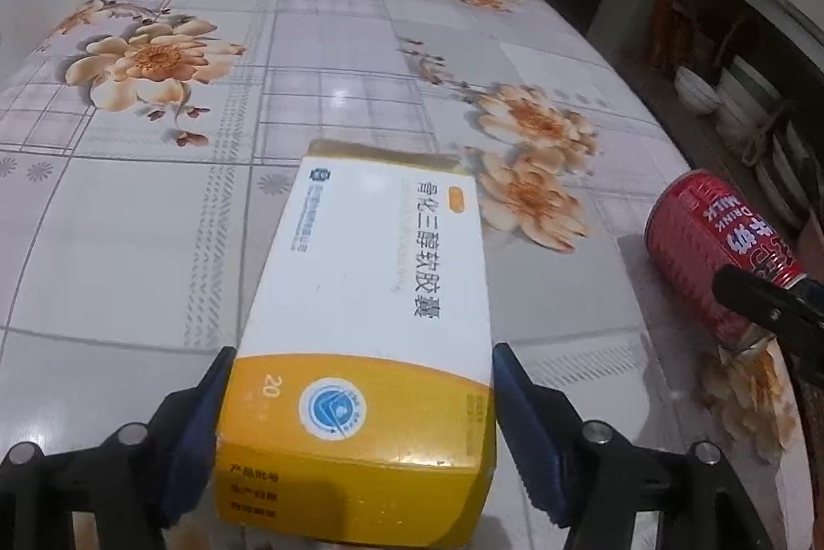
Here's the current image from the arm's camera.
Q1. I need the width of the box at pixel column 372, row 332. (Unit: centimeters)
A1. I'd put it at 6.7 cm.

Q2. Which lies at a shorter distance from the camera: the desk at pixel column 108, row 251 or the box at pixel column 372, row 332?
A2. Should be the box.

